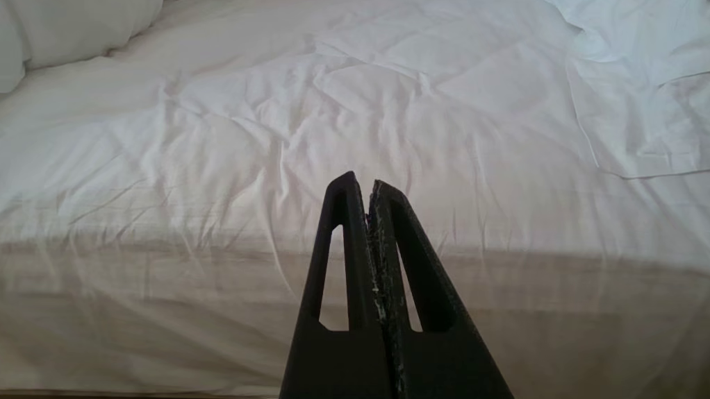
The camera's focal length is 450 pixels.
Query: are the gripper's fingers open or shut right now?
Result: closed, the tips are together
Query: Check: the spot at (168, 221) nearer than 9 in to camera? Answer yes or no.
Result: No
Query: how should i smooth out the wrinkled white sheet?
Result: pinch it near an edge and pull it gently outward until the creases flatten.
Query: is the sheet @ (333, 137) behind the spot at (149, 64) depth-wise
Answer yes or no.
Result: No
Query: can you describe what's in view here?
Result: there's a bed covered in a wrinkled white sheet that hangs down over the near side. something white and puffy, probably a pillow, is at the top left, and some white folded fabric lies at the right. a black gripper reaches in from the bottom.
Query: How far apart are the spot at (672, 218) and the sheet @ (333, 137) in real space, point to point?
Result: Approx. 11.8 in
